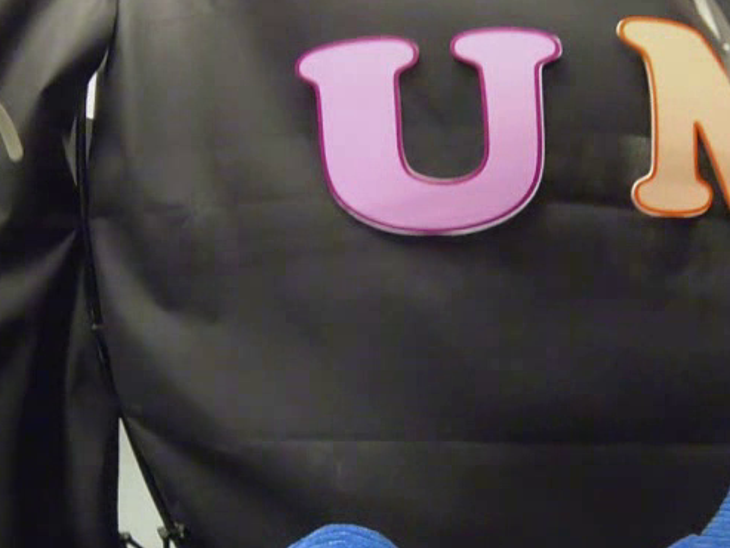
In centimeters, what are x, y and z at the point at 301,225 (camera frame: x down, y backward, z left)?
(-6.7, -56.6, 7.6)

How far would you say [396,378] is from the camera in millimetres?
563

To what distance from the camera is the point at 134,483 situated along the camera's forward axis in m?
0.723

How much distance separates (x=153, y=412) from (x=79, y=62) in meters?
0.603

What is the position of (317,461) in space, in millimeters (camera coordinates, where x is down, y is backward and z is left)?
(284, -589, 68)

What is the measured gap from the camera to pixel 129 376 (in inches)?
24.75

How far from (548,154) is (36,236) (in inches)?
24.93

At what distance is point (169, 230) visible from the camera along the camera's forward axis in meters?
0.593

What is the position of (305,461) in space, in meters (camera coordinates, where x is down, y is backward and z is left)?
(0.285, -0.592, 0.085)

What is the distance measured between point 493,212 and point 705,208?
25.9cm

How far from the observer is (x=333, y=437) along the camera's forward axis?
22.98 inches

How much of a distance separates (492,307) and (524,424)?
0.587ft

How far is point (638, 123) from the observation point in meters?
0.464

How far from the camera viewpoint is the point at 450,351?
54.8 centimetres

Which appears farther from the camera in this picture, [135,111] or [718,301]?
[135,111]

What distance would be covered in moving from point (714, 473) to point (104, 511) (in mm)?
923

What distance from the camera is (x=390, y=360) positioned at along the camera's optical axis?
562mm

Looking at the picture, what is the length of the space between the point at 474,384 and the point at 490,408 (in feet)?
0.138

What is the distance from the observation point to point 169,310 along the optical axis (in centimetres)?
60.4
